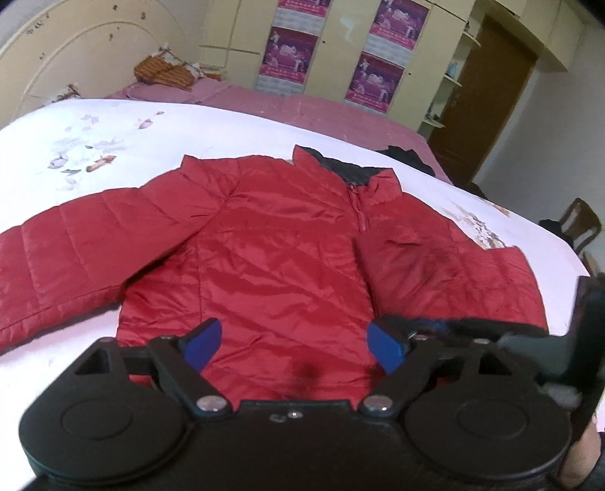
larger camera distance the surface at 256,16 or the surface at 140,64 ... The surface at 256,16
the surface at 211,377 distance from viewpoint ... 0.179 meters
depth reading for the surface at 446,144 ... 2.668 meters
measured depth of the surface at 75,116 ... 0.380 meters
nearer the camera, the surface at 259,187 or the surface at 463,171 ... The surface at 259,187
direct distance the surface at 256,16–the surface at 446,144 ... 2.371 meters
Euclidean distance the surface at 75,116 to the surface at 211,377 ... 0.566 meters
